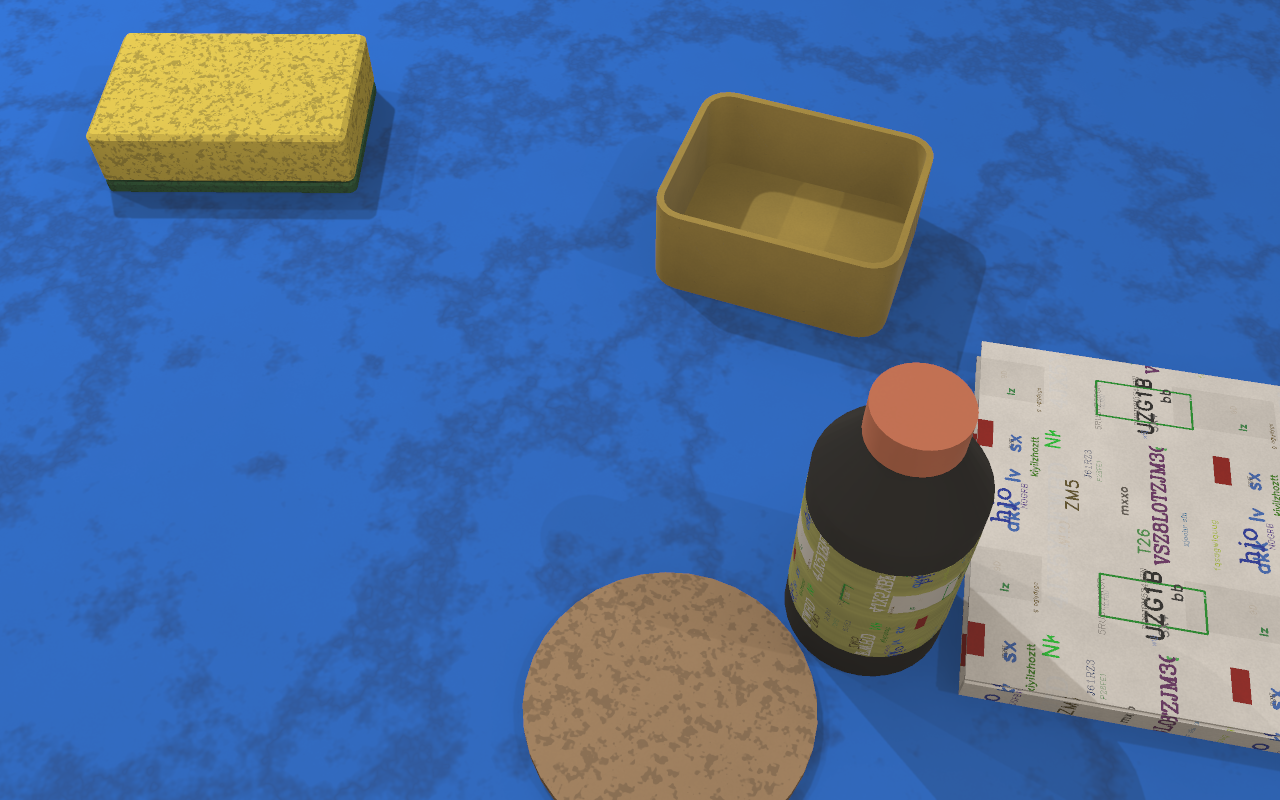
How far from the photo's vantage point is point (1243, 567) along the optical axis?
438 millimetres

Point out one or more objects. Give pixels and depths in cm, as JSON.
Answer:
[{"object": "coaster", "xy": [669, 696], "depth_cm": 41.6}, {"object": "tray", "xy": [792, 201], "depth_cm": 55.4}]

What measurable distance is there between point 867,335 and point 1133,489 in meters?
0.12

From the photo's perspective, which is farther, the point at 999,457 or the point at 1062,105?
the point at 1062,105

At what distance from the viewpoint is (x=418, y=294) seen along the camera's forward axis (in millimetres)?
526

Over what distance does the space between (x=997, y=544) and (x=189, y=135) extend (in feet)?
1.20

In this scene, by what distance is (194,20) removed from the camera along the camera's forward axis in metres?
0.63

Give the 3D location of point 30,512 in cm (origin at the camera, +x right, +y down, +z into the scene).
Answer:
(-22.1, 4.1, 46.3)

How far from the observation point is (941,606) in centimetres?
39.7

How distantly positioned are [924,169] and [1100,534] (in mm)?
161

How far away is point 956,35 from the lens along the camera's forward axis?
0.63 metres

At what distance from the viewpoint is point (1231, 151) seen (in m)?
0.58

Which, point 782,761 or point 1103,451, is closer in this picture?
point 782,761

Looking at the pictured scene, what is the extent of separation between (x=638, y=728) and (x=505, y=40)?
0.36 metres

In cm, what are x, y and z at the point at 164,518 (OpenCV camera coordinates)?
(-17.2, 4.3, 46.1)

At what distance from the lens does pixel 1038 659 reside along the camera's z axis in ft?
1.37

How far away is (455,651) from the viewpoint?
1.411 ft

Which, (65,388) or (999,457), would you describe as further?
(65,388)
